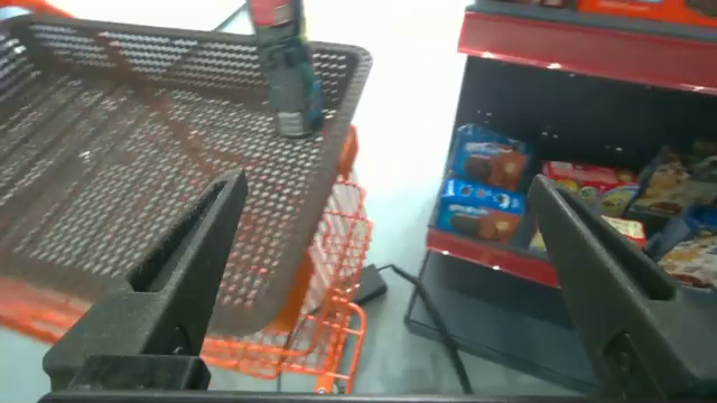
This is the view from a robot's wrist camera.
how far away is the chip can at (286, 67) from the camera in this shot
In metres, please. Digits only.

0.361

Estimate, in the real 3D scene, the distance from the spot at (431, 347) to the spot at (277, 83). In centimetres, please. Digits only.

76.5

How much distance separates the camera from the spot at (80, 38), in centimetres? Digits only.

48.3

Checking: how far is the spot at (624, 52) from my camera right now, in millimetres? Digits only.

312

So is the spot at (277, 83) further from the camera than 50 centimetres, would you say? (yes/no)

No

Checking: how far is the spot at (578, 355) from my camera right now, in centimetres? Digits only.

88.6

